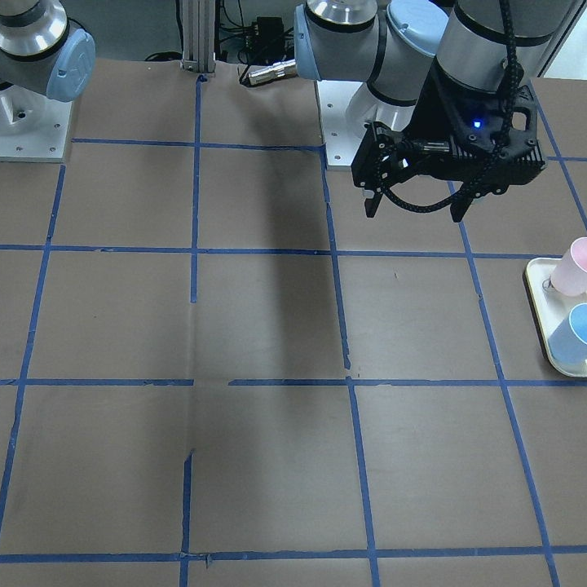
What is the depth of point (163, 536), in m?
0.742
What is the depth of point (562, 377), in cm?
87.7
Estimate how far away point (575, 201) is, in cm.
106.7
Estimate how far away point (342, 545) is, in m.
0.747
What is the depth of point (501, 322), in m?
0.928
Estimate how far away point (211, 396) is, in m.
0.837
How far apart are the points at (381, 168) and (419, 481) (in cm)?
46.5
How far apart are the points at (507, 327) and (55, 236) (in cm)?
76.8
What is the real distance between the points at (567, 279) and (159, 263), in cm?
66.9
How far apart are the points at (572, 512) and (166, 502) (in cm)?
55.7
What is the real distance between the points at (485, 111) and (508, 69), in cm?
3.3
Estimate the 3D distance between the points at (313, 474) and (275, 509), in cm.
7.3
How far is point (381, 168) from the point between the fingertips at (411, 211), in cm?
6.8
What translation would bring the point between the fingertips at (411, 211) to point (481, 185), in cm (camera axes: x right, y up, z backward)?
5.3, 1.8, 4.9
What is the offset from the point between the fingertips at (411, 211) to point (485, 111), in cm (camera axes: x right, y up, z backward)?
0.8, 5.3, 16.2
